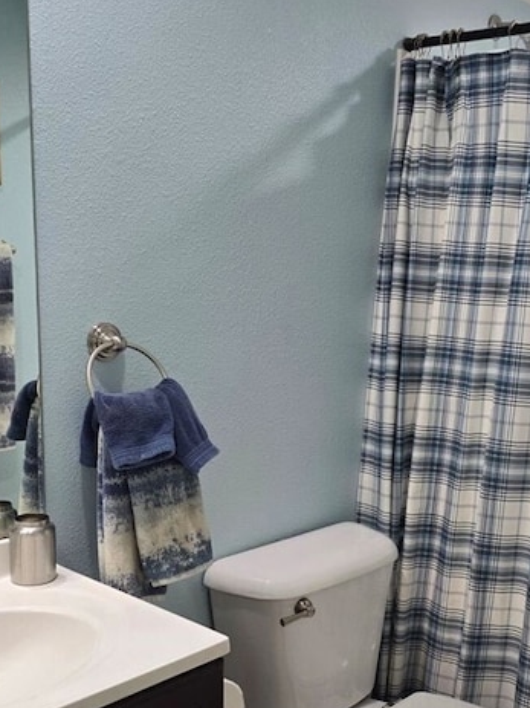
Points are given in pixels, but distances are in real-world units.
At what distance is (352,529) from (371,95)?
40.6 inches

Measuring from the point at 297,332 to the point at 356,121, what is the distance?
0.52 m

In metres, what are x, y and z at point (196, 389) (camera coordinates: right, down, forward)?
(-0.14, 0.07, 1.81)

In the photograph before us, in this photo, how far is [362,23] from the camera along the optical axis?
2.09 meters

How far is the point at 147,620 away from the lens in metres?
1.32

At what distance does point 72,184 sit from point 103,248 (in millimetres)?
122

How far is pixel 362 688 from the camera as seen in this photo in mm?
1979

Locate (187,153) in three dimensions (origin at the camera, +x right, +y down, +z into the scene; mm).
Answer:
(-149, -381, 1751)

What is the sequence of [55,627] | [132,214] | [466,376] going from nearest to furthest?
[55,627], [132,214], [466,376]

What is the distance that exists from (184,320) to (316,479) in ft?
1.89

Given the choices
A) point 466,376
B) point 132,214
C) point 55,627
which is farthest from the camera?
point 466,376

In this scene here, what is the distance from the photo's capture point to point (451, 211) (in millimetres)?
2086

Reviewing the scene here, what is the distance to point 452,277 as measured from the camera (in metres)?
2.09

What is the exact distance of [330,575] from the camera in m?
1.83

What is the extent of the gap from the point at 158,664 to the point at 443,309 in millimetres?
1211

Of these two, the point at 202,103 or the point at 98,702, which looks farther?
the point at 202,103

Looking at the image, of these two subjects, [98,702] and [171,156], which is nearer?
[98,702]

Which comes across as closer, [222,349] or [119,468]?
[119,468]

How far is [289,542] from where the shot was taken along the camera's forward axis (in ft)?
6.47

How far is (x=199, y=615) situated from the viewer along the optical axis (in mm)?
1849

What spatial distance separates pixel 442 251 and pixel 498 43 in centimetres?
70

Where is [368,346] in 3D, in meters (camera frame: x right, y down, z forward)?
(0.26, -0.02, 2.22)

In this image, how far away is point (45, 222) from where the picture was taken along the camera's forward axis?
1.54 meters
